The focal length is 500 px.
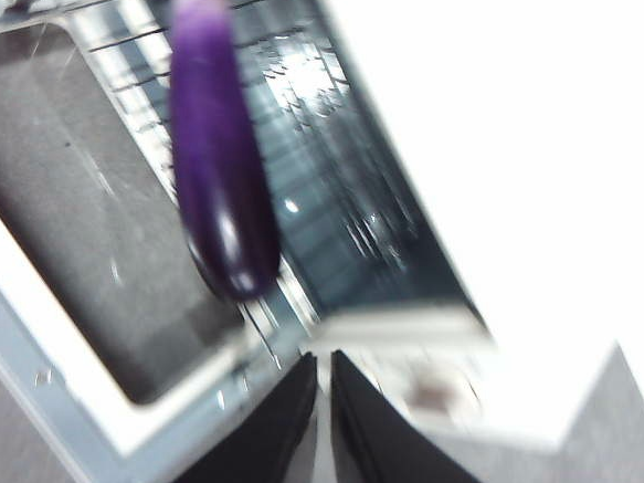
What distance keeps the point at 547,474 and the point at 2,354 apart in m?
0.553

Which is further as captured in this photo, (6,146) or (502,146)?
(6,146)

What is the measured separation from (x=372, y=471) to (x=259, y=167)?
0.204 m

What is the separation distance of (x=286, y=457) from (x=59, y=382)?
27.0cm

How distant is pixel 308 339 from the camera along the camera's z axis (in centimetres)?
36.5

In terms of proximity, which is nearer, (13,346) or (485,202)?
(485,202)

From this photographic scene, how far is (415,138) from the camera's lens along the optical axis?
8.19 inches

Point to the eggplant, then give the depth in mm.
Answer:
[219,161], 244 mm

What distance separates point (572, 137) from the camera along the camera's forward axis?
284mm

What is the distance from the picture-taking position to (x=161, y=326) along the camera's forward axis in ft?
1.105

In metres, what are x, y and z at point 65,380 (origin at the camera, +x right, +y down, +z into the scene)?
(-0.152, 0.083, 0.296)

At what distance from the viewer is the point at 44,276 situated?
301 mm

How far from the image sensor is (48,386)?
29.1 cm

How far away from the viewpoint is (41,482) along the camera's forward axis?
0.283 m

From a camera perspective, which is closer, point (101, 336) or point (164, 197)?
point (101, 336)

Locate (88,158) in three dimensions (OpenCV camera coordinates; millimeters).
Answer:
(-151, -54, 325)

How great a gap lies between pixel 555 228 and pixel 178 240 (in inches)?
9.50

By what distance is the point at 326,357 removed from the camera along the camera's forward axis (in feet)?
1.117
